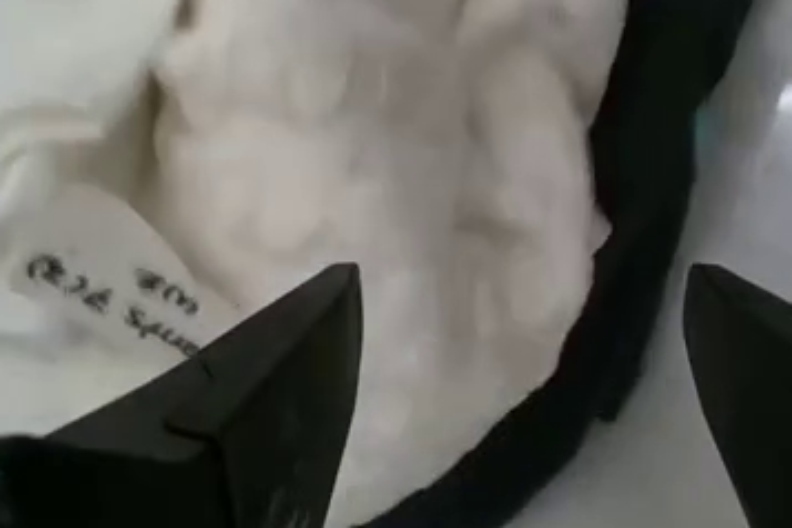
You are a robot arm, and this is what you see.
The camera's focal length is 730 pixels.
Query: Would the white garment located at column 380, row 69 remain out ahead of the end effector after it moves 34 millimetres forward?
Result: yes
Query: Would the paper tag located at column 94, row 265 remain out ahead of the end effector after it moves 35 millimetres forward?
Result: yes
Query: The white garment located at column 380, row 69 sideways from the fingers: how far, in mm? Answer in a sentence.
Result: The left/right displacement of the white garment located at column 380, row 69 relative to the tool tip is 30 millimetres to the left.
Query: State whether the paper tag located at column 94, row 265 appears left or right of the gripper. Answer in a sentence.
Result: The lateral correction needed for the paper tag located at column 94, row 265 is to the left.
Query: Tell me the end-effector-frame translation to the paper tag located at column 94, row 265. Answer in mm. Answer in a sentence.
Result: Go 97 millimetres to the left, 24 millimetres down and 57 millimetres forward.
